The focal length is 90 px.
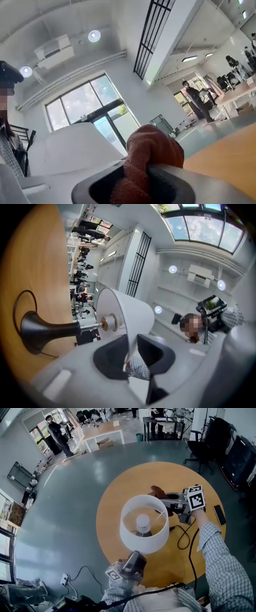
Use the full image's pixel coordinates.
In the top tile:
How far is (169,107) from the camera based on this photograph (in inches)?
160.28

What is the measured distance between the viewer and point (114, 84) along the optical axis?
14.361 feet

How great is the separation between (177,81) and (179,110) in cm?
194.5

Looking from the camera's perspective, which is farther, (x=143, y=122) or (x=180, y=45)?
(x=143, y=122)

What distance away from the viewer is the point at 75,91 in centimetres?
441.6

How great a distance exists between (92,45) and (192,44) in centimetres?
465.7

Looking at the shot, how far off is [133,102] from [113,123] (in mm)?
1265

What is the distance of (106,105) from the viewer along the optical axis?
4173 mm

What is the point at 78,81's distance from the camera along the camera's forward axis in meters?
4.365

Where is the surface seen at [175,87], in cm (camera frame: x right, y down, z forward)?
(267.5, -92.6, 484.8)

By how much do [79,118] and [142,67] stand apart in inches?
142.95

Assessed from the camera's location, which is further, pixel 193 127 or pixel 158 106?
pixel 158 106

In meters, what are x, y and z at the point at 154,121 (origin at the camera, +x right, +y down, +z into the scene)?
(1.098, 0.820, 3.643)

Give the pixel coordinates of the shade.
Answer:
(78, 146)

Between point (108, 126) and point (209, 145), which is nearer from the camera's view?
point (209, 145)

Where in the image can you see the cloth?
[146,151]

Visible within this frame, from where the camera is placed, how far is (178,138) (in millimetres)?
2815

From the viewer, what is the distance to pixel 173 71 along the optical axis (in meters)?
4.482

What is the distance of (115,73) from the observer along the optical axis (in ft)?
15.094
